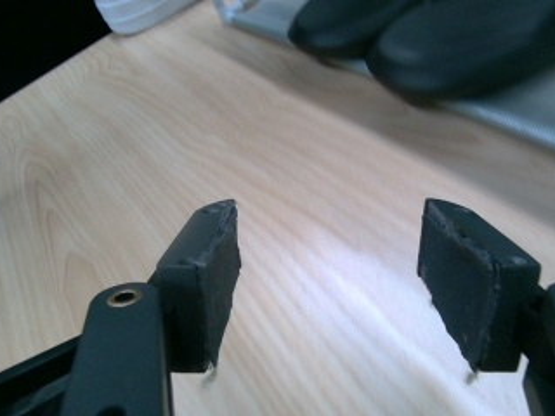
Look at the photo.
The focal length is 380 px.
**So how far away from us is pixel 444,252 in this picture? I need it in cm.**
About 8.5 cm.

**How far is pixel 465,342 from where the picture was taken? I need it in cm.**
About 7.8 cm.

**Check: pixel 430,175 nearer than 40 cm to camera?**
Yes.

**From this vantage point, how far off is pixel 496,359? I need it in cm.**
About 7.2 cm.

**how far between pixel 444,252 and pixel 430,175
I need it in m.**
About 0.130 m.

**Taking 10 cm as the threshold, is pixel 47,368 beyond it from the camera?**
No.

